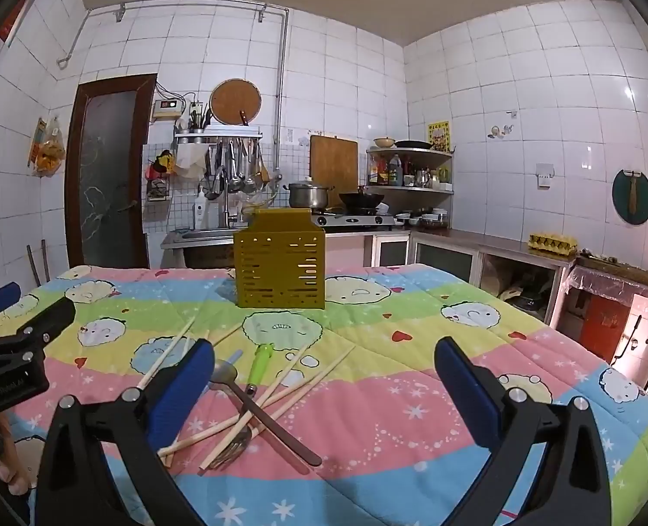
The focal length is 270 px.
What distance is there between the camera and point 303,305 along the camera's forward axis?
0.444 m

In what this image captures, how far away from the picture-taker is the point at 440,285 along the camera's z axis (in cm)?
50.4

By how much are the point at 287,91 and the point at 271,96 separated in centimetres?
14.4

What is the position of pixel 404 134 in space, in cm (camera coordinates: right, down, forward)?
(77.9, -124.8, 229.5)

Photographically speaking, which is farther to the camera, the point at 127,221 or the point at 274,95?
the point at 274,95

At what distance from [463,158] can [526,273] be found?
105.4 cm

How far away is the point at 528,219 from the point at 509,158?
0.460 metres

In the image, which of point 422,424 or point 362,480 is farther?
point 422,424

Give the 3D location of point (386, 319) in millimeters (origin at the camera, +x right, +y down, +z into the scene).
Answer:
(92, 84, 381)

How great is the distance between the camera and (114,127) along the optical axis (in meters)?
1.192

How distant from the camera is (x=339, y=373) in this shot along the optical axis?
0.265 metres

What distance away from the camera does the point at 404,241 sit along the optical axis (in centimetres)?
174.6

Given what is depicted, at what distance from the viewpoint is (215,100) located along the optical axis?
1.453 meters

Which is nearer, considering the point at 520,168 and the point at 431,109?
the point at 520,168

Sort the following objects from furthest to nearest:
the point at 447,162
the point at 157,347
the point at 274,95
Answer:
the point at 447,162, the point at 274,95, the point at 157,347

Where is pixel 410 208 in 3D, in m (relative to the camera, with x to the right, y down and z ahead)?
(0.809, -0.513, 2.381)

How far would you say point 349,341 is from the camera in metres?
0.331

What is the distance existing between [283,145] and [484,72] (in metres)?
1.755

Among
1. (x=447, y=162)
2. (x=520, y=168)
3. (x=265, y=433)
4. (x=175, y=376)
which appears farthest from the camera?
(x=447, y=162)

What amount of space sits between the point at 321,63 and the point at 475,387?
238.8cm

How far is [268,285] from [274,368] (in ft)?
0.604

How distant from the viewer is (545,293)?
3.641ft

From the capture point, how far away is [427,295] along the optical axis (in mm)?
465
